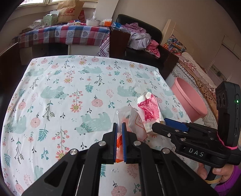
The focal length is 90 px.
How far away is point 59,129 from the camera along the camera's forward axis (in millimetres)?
124

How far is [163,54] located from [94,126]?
1.270 metres

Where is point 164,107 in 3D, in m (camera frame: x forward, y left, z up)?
(0.248, -0.130, -0.013)

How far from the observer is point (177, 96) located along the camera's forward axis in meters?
0.300

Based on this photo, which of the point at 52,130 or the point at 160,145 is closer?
the point at 52,130

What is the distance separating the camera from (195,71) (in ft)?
3.051

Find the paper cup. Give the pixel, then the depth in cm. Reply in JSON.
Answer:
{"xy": [150, 111], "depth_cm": 17.6}

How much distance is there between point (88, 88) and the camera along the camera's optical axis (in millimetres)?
201

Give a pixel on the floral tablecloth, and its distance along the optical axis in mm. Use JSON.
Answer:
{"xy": [63, 93], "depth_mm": 170}

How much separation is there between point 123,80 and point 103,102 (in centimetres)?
10.7

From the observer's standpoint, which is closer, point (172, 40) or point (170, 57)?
point (170, 57)

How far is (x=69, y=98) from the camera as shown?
16.9cm

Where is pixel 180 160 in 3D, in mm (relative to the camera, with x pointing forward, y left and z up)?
(51, -48, -46)

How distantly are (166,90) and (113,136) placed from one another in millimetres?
289

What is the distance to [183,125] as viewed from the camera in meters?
0.148

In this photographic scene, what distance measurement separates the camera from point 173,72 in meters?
1.100

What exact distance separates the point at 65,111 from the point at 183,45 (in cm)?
192.5

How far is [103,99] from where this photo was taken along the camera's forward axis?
0.196m

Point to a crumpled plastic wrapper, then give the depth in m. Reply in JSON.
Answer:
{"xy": [132, 122], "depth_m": 0.120}

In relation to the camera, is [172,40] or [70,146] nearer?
[70,146]
